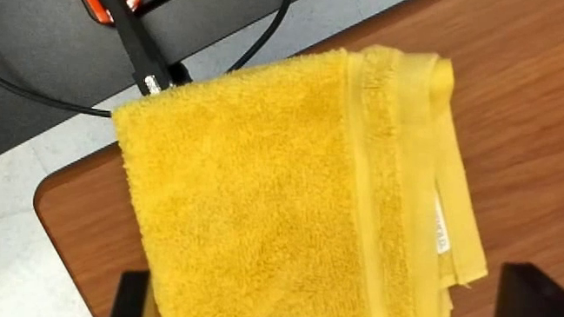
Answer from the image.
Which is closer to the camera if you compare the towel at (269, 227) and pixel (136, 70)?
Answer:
The towel at (269, 227).
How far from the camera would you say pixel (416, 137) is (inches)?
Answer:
12.7 inches.
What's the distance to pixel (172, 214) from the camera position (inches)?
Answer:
13.0 inches.
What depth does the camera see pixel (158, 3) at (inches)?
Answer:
15.5 inches.
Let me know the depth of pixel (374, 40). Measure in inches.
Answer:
14.1 inches.
